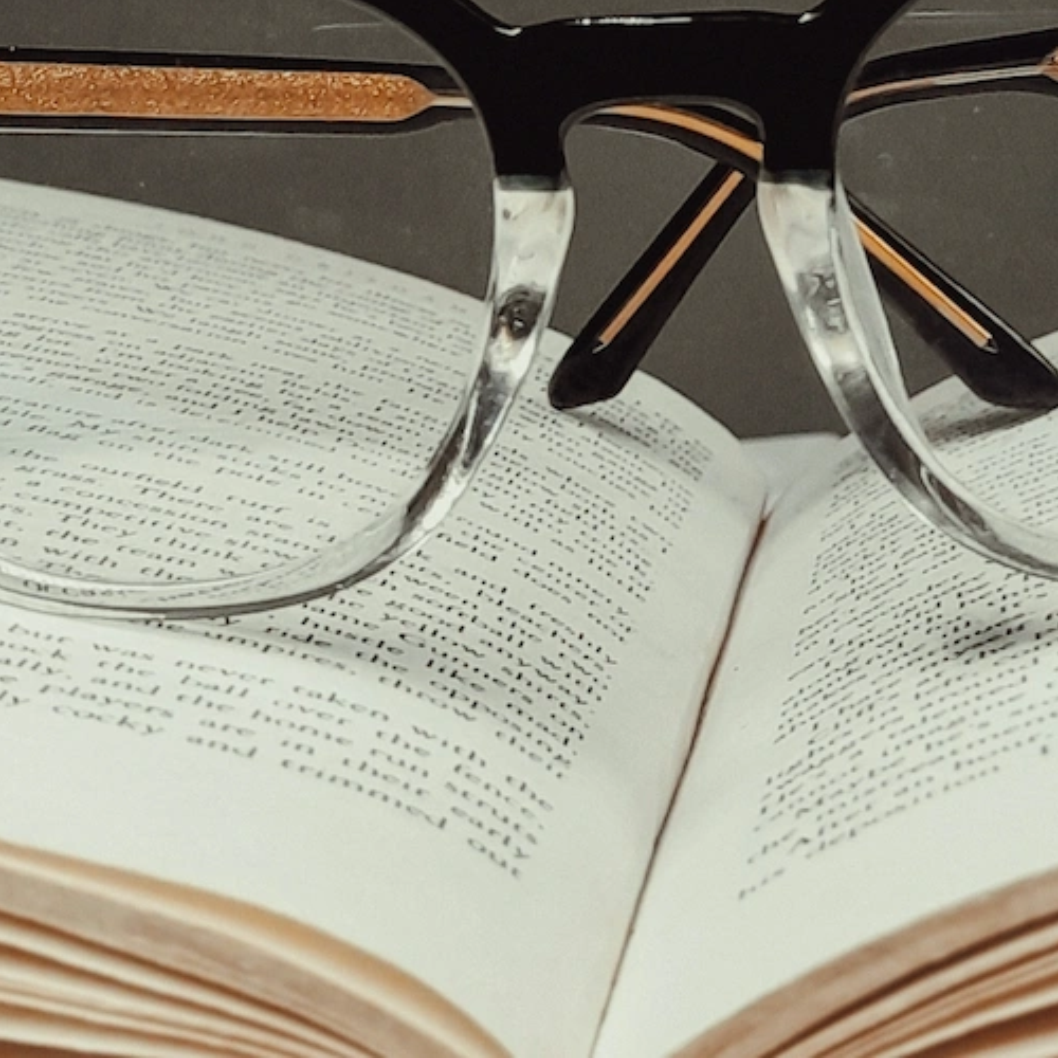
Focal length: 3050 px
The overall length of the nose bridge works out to two centimetres.
